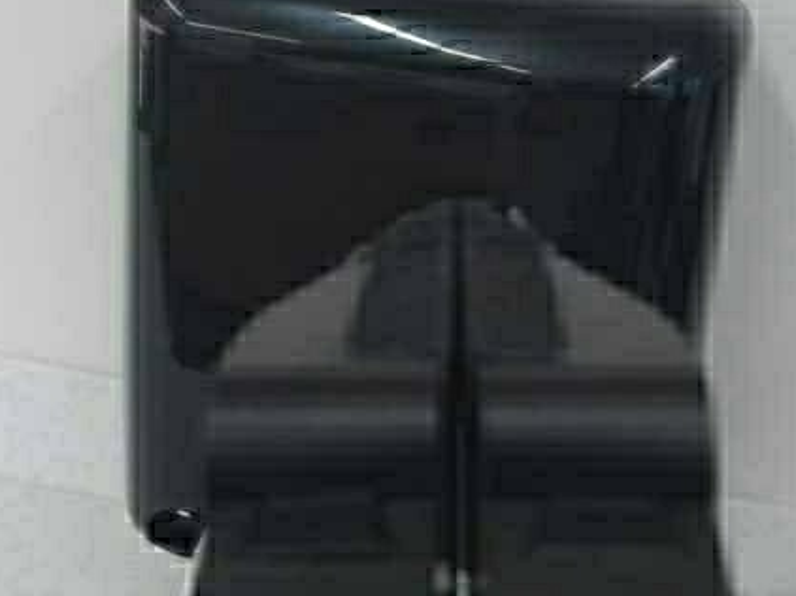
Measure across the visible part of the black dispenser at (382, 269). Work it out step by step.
True span ≈ 29.2 cm
Endpoints: (129, 269), (706, 269)
Span in pixels = 706 − 129 = 577 px
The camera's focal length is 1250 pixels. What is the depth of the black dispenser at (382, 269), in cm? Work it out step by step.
Distance from the camera = focal length × true span / span in pixels = 1250 × 29.2 / 577 = 63.3 cm
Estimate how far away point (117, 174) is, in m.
0.789
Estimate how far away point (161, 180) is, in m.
0.623
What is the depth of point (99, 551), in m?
0.817
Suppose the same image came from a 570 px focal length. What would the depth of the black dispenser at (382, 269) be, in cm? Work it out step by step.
Distance from the camera = focal length × true span / span in pixels = 570 × 29.2 / 577 = 28.8 cm
